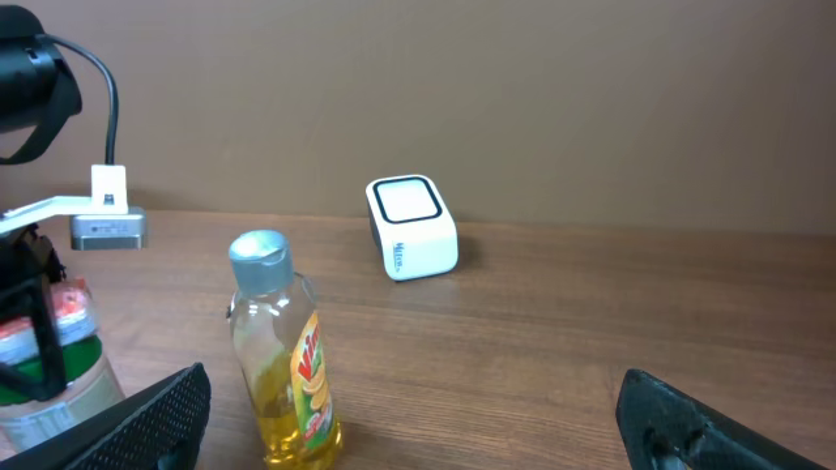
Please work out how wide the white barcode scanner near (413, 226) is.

Somewhere near 9.4 centimetres.

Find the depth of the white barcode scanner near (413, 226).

I'd estimate 48.3 centimetres.

